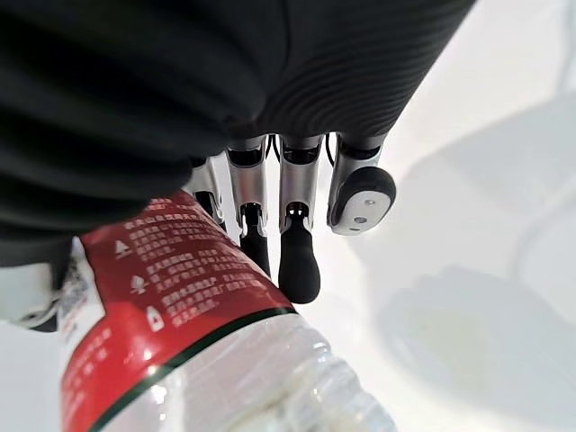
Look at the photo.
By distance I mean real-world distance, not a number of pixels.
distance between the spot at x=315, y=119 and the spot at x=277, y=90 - 0.018 metres
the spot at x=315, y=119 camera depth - 0.076 metres
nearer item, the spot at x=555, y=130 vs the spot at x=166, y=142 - The spot at x=166, y=142
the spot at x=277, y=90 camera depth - 0.062 metres
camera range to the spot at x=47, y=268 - 0.069 metres
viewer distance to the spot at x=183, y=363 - 0.060 metres
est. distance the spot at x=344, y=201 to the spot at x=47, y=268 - 0.102 metres
